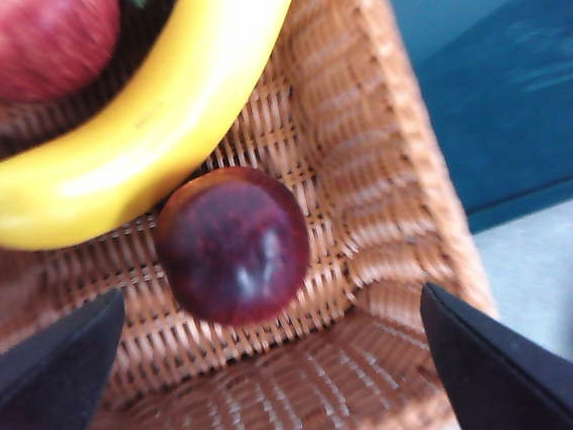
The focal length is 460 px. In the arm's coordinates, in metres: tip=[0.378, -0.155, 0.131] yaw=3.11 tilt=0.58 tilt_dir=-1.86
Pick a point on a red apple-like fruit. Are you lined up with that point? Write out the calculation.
Red apple-like fruit: pixel (30, 22)
Spot straight below the gripper: (261, 295)
Error right in the image: about -0.078 m
Error up in the image: about 0.087 m
Image right, in the arm's axes = (cos(yaw), sin(yaw)) = (cos(3.11), sin(3.11)) = (-1.000, 0.032)
Image up, in the arm's axes = (-sin(yaw), cos(yaw)) = (-0.032, -1.000)
Move = error right * image right + error up * image up = -0.078 * (-1.000, 0.032) + 0.087 * (-0.032, -1.000) = (0.075, -0.089) m
Goal = tip + move = (0.378, -0.155) + (0.075, -0.089) = (0.453, -0.244) m
Distance to move = sqrt(0.075^2 + (-0.089)^2) = 0.116 m
Lined up (within 0.02 m)? 0.116 >= 0.02, so no
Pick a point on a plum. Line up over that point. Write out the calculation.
Plum: pixel (234, 245)
Spot straight below the gripper: (261, 295)
Error right in the image: about -0.011 m
Error up in the image: about 0.017 m
Image right, in the arm's axes = (cos(yaw), sin(yaw)) = (cos(3.11), sin(3.11)) = (-1.000, 0.032)
Image up, in the arm's axes = (-sin(yaw), cos(yaw)) = (-0.032, -1.000)
Move = error right * image right + error up * image up = -0.011 * (-1.000, 0.032) + 0.017 * (-0.032, -1.000) = (0.010, -0.017) m
Goal = tip + move = (0.378, -0.155) + (0.010, -0.017) = (0.388, -0.172) m
Distance to move = sqrt(0.010^2 + (-0.017)^2) = 0.01972 m
Lined up to begin with (within 0.02 m)? 0.01972 < 0.02, so yes
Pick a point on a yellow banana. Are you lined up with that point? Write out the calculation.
Yellow banana: pixel (137, 139)
Spot straight below the gripper: (261, 295)
Error right in the image: about -0.045 m
Error up in the image: about 0.056 m
Image right, in the arm's axes = (cos(yaw), sin(yaw)) = (cos(3.11), sin(3.11)) = (-1.000, 0.032)
Image up, in the arm's axes = (-sin(yaw), cos(yaw)) = (-0.032, -1.000)
Move = error right * image right + error up * image up = -0.045 * (-1.000, 0.032) + 0.056 * (-0.032, -1.000) = (0.043, -0.057) m
Goal = tip + move = (0.378, -0.155) + (0.043, -0.057) = (0.421, -0.212) m
Distance to move = sqrt(0.043^2 + (-0.057)^2) = 0.071 m
Lined up (within 0.02 m)? 0.071 >= 0.02, so no
